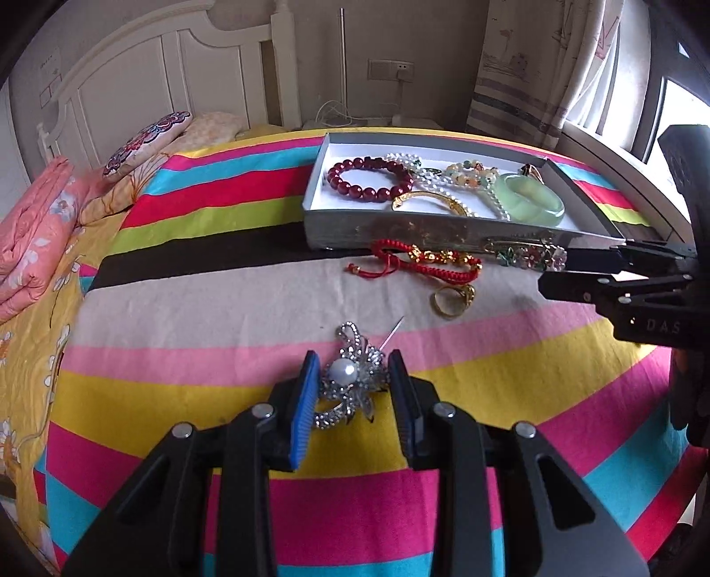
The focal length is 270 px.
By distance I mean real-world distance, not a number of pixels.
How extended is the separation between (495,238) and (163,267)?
0.251 metres

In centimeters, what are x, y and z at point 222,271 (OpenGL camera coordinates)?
(-9.1, 1.5, -17.4)

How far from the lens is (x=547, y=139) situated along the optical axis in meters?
0.469

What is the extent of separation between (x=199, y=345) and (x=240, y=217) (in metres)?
0.124

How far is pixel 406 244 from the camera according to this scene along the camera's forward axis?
175 millimetres

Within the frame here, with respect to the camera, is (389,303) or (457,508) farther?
(389,303)

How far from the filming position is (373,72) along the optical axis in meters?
0.770

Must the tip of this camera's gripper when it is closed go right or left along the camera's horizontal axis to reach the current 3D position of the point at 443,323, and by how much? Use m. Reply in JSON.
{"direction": "right", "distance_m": 0.050}

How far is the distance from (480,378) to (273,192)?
230 millimetres

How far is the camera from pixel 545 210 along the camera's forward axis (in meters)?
0.188

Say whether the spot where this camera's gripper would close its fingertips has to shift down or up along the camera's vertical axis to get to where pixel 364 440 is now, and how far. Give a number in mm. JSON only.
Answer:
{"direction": "down", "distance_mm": 30}

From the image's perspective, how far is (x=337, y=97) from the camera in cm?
83.3

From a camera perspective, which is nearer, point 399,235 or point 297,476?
point 297,476

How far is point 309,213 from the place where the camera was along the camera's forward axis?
15.9 cm

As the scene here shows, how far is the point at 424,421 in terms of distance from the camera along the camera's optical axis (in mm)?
75

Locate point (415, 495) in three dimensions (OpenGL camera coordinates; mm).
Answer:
(26, -85, -90)

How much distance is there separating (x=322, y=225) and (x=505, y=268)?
0.425 feet

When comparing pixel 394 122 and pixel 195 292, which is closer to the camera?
pixel 195 292

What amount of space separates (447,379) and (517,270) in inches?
4.15

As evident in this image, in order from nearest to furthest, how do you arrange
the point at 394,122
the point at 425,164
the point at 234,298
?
1. the point at 234,298
2. the point at 425,164
3. the point at 394,122

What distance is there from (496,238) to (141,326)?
9.89 inches

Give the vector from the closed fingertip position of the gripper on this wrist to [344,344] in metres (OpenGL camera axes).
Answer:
(-0.004, 0.009, -0.006)

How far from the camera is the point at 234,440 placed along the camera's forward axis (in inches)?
2.42

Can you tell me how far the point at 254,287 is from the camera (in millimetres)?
164

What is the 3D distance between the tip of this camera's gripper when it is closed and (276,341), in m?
0.043

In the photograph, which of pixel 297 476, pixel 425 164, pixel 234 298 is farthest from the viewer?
pixel 425 164

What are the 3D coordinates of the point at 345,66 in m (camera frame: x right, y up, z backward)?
(-0.027, 0.810, -0.732)
